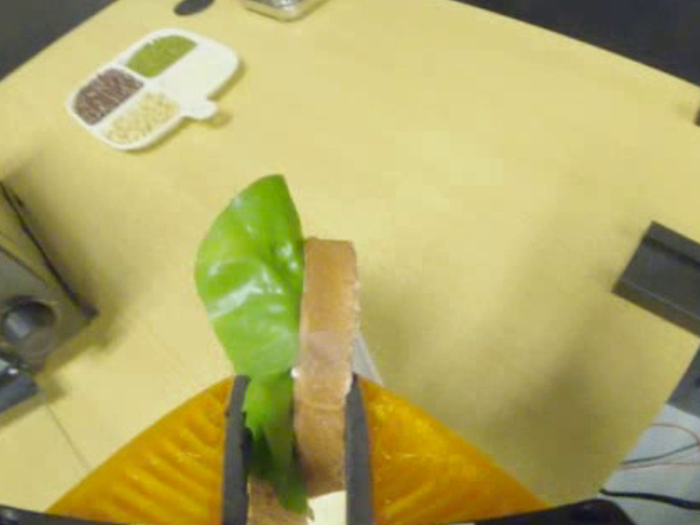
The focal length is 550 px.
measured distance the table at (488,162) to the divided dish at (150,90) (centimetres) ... 31.6
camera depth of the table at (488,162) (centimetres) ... 38.0
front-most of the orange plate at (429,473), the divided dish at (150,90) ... orange plate
